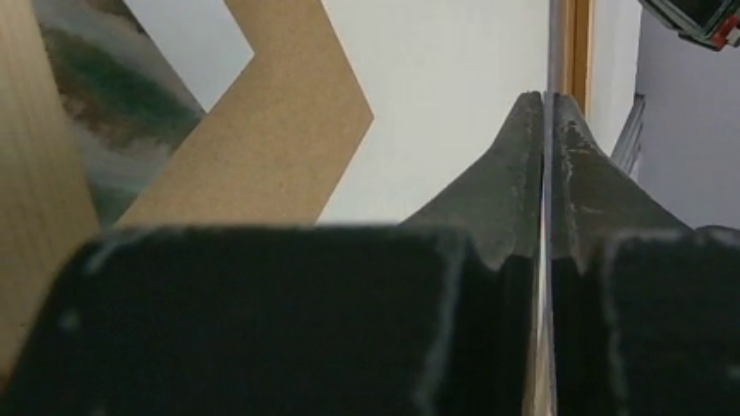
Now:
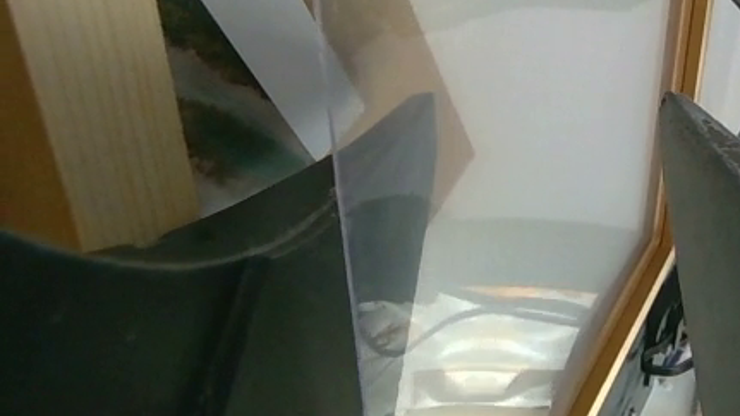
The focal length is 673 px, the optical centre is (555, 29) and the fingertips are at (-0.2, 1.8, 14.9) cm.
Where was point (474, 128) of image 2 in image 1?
[371, 89]
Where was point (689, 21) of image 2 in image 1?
out of view
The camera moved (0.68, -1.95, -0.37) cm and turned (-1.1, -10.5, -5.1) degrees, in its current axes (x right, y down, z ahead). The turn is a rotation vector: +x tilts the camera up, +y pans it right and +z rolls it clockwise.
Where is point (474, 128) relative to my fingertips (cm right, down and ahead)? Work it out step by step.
In image 1: (371, 89)
Lens distortion: small
Without the rotation = (371, 89) rotated by (1.1, 10.5, 5.1) degrees = (495, 64)
Parallax in y = 64 - 128 = -64 px
Pixels from centre = 64 - 29 = 35 px
Depth = (focal length · move down - pixels from centre · move ahead) / parallax = (673 · (-1.95) - 35 · (-0.37)) / (-64) = (-1312.35 - (-12.95)) / (-64) = -1299.4 / (-64) = 20.3 cm
Right of the camera = (x - centre x) · depth / focal length = (474 - 555) · 20.3 / 673 = -2.4 cm
Down from the camera = (y - centre y) · depth / focal length = (128 - 29) · 20.3 / 673 = 3.0 cm
From the fingertips = (right, down, depth) - fingertips = (-2.4, 3.0, 20.3) - (-0.2, 1.8, 14.9) = (-2.2, 1.2, 5.4) cm
If I closed now, would that point be between the fingertips? no
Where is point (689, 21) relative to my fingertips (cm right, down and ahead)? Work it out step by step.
In image 1: out of view, so can't triangulate
Estimated depth ≈ 37.8 cm
Right of the camera = (x - centre x) · depth / focal length = (689 - 555) · 37.8 / 673 = 7.5 cm
Down from the camera = (y - centre y) · depth / focal length = (21 - 29) · 37.8 / 673 = -0.4 cm
From the fingertips = (right, down, depth) - fingertips = (7.5, -0.4, 37.8) - (-0.2, 1.8, 14.9) = (7.7, -2.2, 22.9) cm
If I closed now, would that point be between the fingertips? no
